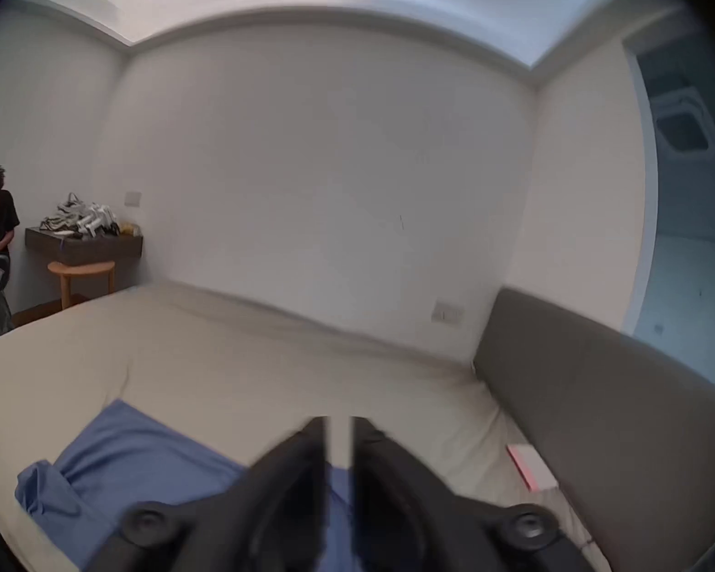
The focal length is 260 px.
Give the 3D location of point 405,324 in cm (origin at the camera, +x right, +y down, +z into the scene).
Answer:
(27.2, 21.1, 142.7)

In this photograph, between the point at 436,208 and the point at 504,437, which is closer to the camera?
the point at 504,437

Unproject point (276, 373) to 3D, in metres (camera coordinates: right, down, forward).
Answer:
(-0.277, 0.299, 0.827)

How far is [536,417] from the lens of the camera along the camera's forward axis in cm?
75.0

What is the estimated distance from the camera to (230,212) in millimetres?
1339

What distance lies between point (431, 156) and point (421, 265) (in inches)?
24.06

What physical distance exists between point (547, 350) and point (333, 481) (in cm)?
90.0

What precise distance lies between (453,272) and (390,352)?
0.556 m

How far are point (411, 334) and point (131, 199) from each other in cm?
211.4

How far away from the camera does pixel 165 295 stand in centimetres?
115.3

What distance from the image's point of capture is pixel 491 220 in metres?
1.323

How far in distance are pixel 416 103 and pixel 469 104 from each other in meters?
0.328

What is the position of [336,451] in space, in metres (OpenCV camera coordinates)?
(-0.049, 0.412, 0.557)

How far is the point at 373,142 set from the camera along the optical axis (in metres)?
1.273

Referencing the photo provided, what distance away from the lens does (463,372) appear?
1.287 meters

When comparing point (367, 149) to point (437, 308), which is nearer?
point (367, 149)

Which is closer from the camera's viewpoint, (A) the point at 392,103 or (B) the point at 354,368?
(B) the point at 354,368

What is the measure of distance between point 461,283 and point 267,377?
1109 millimetres

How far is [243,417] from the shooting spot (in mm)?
572

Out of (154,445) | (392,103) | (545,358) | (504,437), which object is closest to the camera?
(154,445)

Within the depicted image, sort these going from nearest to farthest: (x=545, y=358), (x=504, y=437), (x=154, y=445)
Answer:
(x=154, y=445) → (x=504, y=437) → (x=545, y=358)

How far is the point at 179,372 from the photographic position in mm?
641

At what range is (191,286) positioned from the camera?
1.392 m
